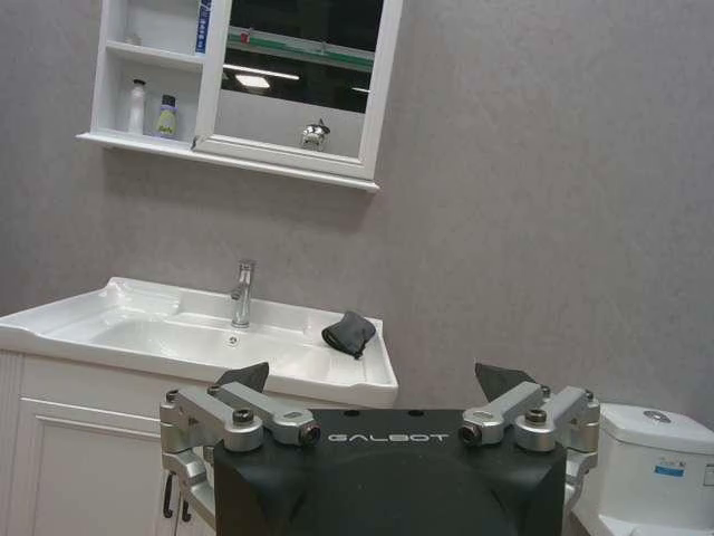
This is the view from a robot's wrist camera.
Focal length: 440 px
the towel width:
95 mm.
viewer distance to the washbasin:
1097 mm.
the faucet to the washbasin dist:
286 mm.
